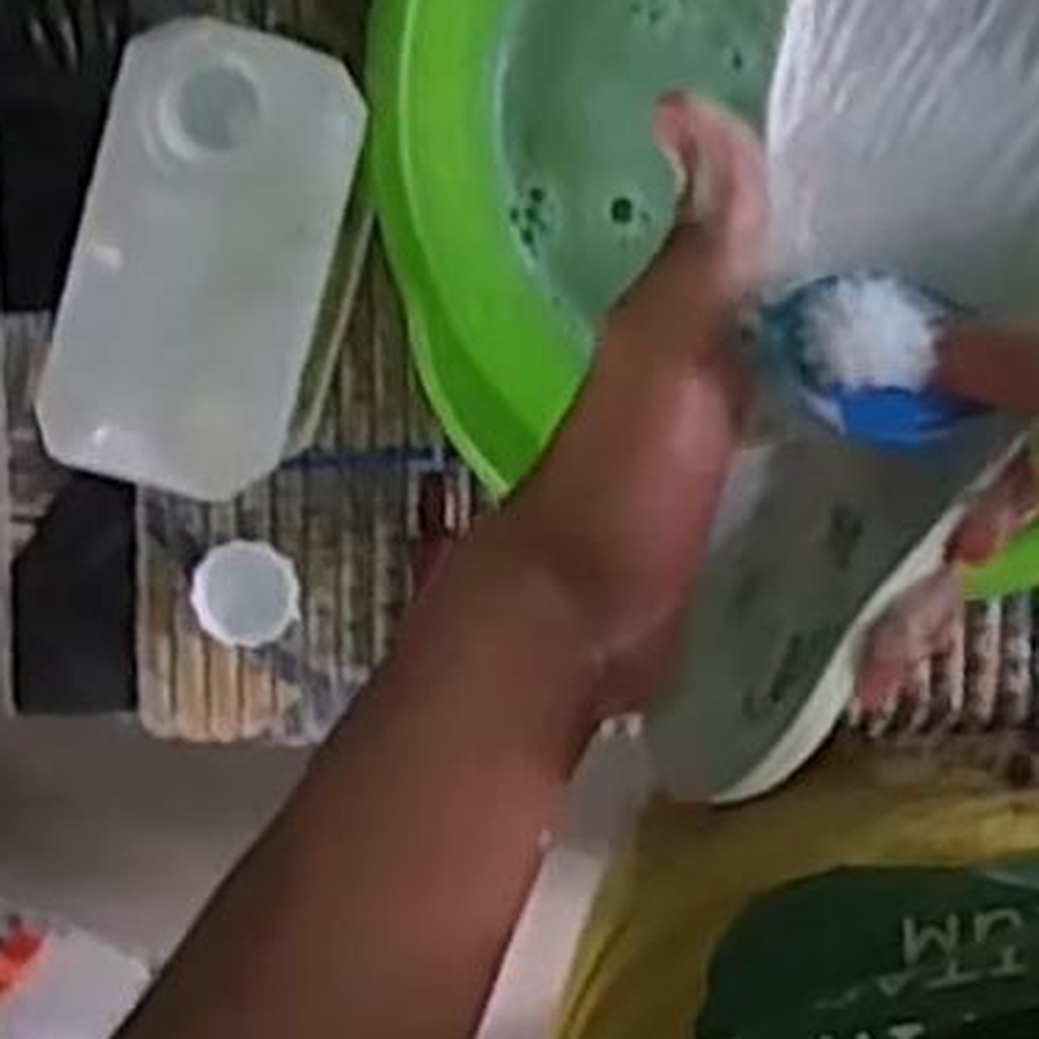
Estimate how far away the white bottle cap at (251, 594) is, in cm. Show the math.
Edge pixels: (188, 594), (301, 594)
Real size ≈ 3.8 cm
Size in pixels = 301 - 188 = 113 px
Focal length ≈ 1990 px
Depth = focal length × real size / size in pixels = 1990 × 3.8 / 113 = 66.9 cm
